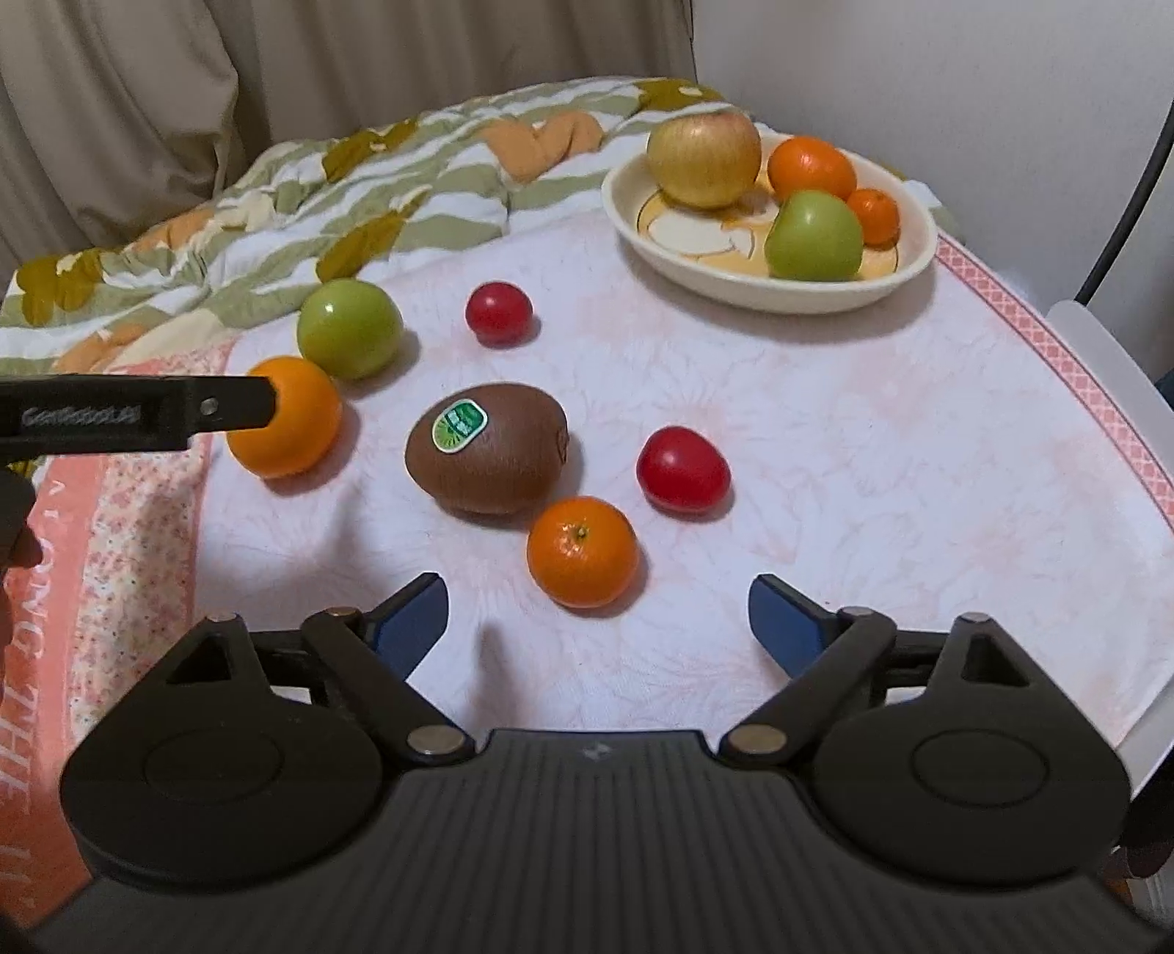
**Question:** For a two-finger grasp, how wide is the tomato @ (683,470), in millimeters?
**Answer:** About 36 millimeters.

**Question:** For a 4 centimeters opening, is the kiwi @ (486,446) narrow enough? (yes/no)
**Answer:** No.

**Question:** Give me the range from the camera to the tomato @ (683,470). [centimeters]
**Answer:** About 19.4 centimeters.

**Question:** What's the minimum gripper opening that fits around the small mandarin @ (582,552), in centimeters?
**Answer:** About 3.8 centimeters.

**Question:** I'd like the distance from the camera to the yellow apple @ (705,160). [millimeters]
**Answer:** About 283 millimeters.

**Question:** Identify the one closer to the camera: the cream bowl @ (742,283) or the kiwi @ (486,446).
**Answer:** The kiwi.

